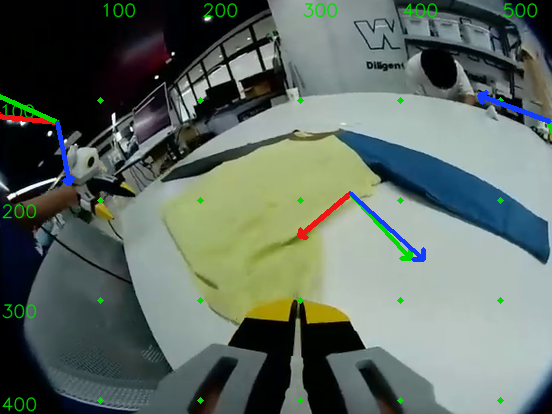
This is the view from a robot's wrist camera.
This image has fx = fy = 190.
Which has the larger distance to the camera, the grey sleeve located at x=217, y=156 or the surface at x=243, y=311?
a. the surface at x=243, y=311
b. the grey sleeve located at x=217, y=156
b. the grey sleeve located at x=217, y=156
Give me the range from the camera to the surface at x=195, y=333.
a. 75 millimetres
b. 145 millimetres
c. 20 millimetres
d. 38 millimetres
b. 145 millimetres
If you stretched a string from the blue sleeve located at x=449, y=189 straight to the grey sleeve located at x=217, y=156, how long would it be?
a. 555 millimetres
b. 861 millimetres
a. 555 millimetres
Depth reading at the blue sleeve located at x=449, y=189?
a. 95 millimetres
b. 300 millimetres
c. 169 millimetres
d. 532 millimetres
c. 169 millimetres
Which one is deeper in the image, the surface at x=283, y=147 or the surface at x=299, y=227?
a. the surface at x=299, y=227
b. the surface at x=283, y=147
b. the surface at x=283, y=147
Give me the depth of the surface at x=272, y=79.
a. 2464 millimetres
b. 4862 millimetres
a. 2464 millimetres
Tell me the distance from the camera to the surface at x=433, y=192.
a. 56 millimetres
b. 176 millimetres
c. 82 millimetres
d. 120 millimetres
b. 176 millimetres
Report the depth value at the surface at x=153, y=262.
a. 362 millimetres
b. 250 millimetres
b. 250 millimetres
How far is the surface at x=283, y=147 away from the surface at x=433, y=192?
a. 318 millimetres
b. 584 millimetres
a. 318 millimetres
